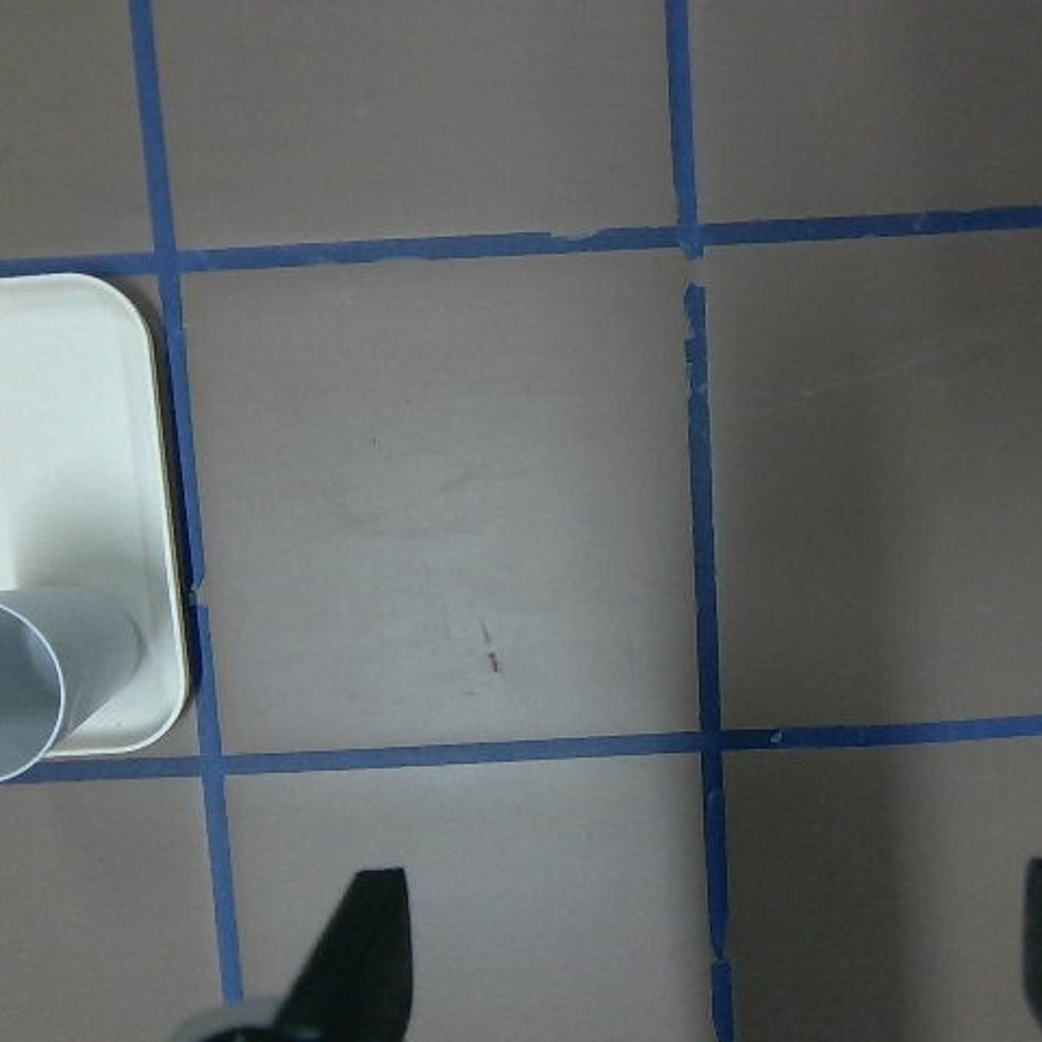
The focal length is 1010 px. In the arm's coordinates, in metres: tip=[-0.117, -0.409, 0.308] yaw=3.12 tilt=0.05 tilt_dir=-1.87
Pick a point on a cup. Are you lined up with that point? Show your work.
Cup: at (31, 695)
Spot straight below the gripper: (656, 600)
Error right in the picture ~ -0.288 m
Error up in the picture ~ -0.036 m
Picture right, in the arm's axes = (cos(yaw), sin(yaw)) = (cos(3.12), sin(3.12)) = (-1.000, 0.022)
Picture up, in the arm's axes = (-sin(yaw), cos(yaw)) = (-0.022, -1.000)
Move = error right * picture right + error up * picture up = -0.288 * (-1.000, 0.022) + (-0.036) * (-0.022, -1.000) = (0.289, 0.030) m
New position = tip + move = (-0.117, -0.409) + (0.289, 0.030) = (0.172, -0.379) m
Distance to move = sqrt(0.289**2 + 0.030**2) = 0.291 m
Lined up (within 0.02 m)? 0.291 >= 0.02, so no
